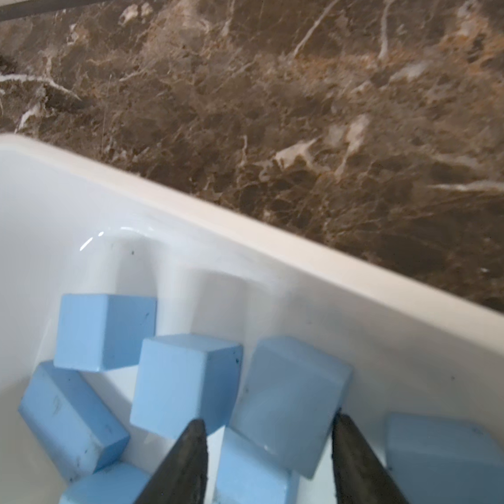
Because of the glossy white plastic tub at pixel x=39, y=224, which side of the frame is the safe lane, right or left? Answer: right
With the picture turned half a revolution, where would the gripper lie relative to the blue cube at pixel x=83, y=438, right or left? Answer: left
If a hook dragged the glossy white plastic tub at pixel x=39, y=224 horizontally until it lined up with the picture's centre, would it move right or left? Answer: right
